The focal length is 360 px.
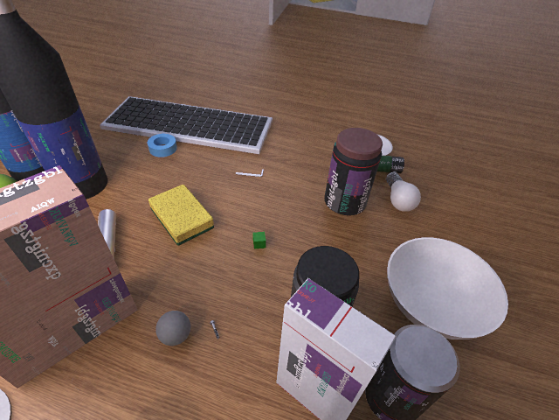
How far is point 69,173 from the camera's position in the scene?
23.50 inches

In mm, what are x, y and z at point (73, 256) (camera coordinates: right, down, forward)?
(-213, 48, 373)

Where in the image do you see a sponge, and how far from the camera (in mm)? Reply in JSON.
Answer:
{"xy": [181, 214], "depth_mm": 592}

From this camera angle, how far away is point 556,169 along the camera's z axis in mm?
767

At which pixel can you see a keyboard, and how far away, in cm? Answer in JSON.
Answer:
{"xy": [190, 124], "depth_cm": 79.5}

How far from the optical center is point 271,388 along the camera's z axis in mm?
434

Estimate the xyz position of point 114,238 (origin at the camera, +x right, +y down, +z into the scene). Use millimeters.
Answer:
(-259, 45, 566)

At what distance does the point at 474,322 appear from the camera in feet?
1.60

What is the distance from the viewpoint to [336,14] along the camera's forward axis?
1.41 meters

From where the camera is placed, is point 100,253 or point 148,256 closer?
point 100,253

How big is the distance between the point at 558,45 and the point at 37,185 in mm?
1632

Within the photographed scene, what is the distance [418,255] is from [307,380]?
0.910 feet

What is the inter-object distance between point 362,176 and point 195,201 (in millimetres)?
281

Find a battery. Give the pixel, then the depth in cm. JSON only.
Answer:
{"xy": [391, 164], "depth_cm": 71.0}

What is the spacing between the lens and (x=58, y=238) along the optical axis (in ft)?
1.14

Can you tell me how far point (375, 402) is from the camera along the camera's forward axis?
0.40m

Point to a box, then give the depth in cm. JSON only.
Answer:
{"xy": [327, 352], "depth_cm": 30.4}

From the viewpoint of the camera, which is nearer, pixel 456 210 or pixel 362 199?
pixel 362 199

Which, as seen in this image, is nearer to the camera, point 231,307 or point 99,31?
point 231,307

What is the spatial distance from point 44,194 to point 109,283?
0.14m

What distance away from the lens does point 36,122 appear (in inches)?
20.69
